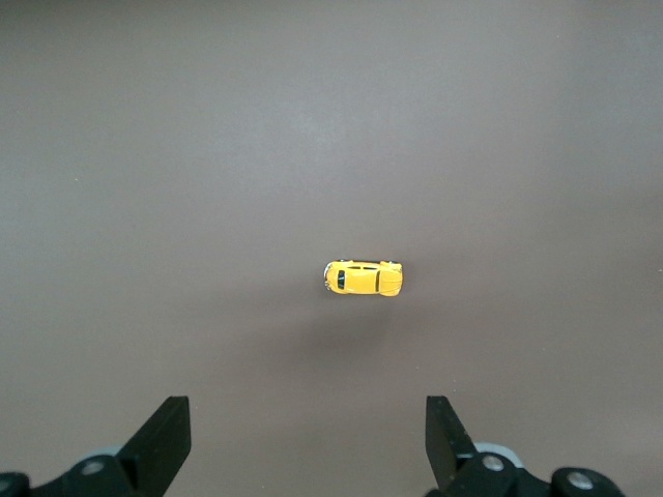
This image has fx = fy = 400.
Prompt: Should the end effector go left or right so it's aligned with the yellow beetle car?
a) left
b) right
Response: b) right

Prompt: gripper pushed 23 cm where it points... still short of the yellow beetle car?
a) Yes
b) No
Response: a) Yes

